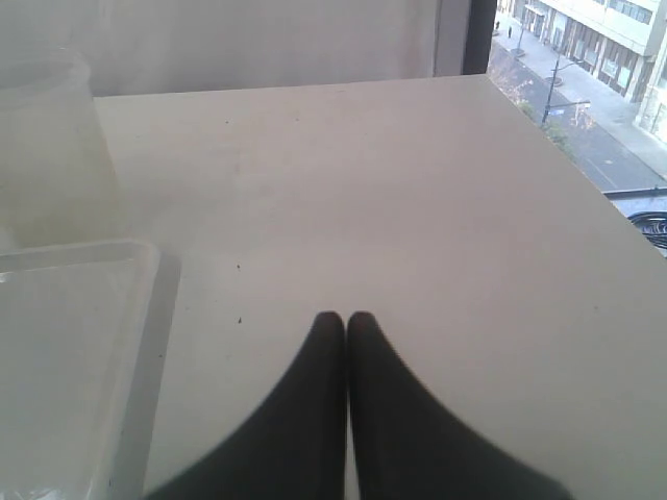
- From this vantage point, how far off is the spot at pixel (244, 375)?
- 32.2 centimetres.
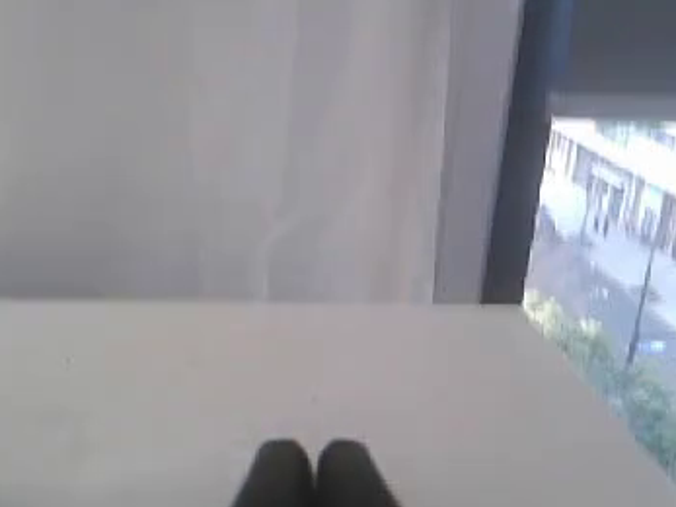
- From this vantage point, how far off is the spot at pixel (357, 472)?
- 10.7 centimetres.
